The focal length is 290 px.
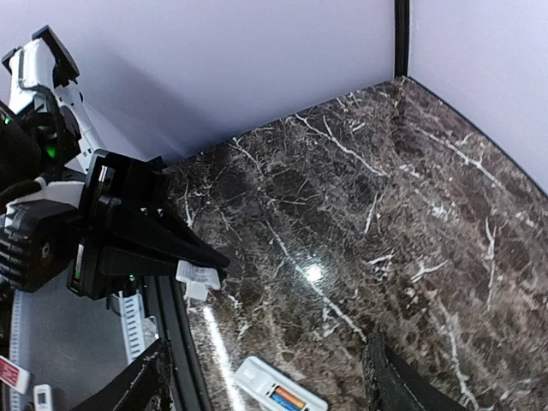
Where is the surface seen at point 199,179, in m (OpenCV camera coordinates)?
(-0.144, -0.058, 0.623)

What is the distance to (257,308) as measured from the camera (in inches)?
16.79

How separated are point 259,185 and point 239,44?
31.5 cm

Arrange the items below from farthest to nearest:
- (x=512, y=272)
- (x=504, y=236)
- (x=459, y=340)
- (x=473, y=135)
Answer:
(x=473, y=135)
(x=504, y=236)
(x=512, y=272)
(x=459, y=340)

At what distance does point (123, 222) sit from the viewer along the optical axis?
0.158 meters

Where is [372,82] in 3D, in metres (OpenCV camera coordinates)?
(0.309, -0.361, 0.768)

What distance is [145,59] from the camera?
520mm

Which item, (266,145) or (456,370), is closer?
(456,370)

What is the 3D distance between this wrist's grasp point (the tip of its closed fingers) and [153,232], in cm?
10.2

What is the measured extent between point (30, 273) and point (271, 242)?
41.4 centimetres

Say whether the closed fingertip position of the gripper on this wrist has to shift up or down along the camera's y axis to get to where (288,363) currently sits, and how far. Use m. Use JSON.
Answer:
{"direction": "down", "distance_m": 0.166}

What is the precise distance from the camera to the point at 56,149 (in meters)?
0.215

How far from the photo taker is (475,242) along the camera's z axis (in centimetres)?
39.8

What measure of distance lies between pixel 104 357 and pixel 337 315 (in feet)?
1.315

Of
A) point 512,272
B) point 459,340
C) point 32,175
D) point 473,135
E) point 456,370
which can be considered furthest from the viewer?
point 473,135

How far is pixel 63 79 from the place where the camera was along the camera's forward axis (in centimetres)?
36.3

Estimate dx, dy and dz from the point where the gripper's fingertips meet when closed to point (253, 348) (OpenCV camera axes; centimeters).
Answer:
(-1.9, 15.4, 29.6)

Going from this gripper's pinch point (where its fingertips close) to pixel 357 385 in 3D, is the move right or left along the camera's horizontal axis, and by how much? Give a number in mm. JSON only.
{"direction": "right", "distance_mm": 121}

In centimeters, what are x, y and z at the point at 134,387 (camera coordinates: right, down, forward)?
(-3.5, 4.8, 6.2)

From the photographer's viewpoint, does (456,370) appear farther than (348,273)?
No

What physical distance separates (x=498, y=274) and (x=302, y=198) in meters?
0.372

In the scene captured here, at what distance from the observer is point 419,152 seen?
536 mm

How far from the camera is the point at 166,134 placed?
66.5 centimetres

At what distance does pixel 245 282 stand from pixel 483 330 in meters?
0.379

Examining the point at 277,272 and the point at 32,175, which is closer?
the point at 32,175

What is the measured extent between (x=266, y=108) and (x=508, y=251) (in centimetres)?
62.1

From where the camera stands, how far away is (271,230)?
50.6 cm
